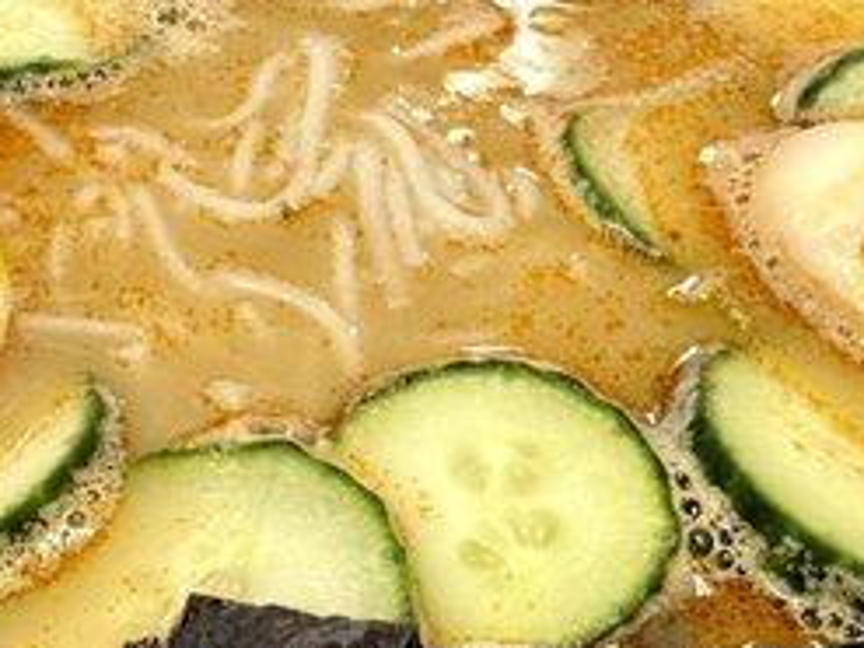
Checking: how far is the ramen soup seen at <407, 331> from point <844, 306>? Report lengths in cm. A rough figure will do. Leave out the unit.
5
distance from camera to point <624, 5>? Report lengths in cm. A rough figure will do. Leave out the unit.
37
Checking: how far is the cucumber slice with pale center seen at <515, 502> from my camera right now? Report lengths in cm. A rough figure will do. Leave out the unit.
30
